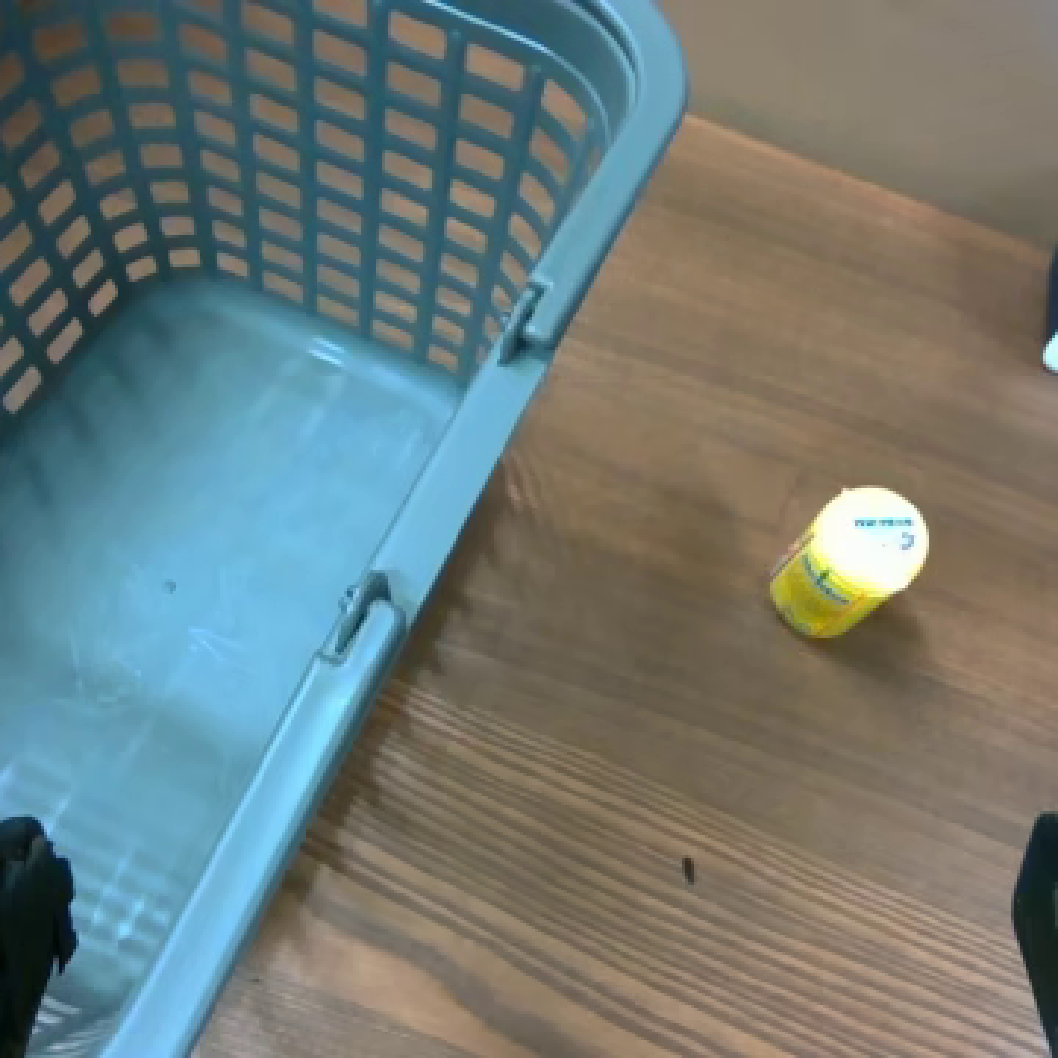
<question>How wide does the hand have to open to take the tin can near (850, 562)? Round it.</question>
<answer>0.05 metres.</answer>
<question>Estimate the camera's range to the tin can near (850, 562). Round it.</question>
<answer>0.48 metres.</answer>
